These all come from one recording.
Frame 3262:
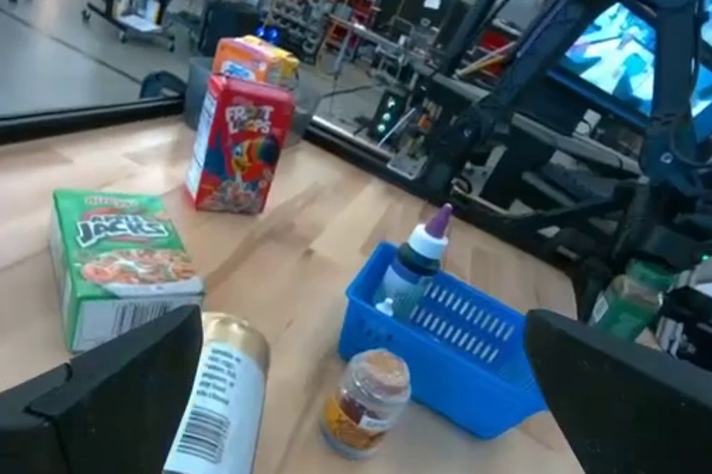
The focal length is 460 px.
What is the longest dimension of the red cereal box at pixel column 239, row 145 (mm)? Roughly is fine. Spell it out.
One hundred forty-seven millimetres.
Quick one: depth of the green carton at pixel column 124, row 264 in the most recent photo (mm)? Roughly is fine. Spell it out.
Three hundred twelve millimetres.
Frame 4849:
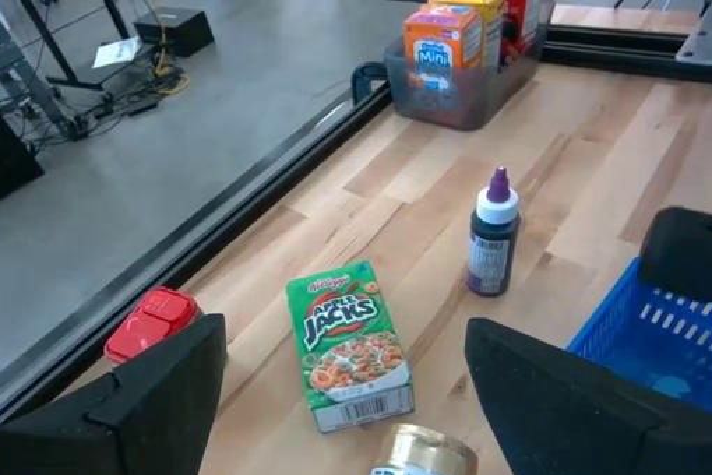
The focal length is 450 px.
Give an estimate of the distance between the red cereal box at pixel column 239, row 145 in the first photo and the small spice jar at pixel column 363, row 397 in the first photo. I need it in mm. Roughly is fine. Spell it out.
Three hundred three millimetres.
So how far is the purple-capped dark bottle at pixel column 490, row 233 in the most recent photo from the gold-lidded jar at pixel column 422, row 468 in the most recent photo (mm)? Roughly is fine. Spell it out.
One hundred seventy-four millimetres.
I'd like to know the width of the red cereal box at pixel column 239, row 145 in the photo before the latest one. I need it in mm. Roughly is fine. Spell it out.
Ninety millimetres.
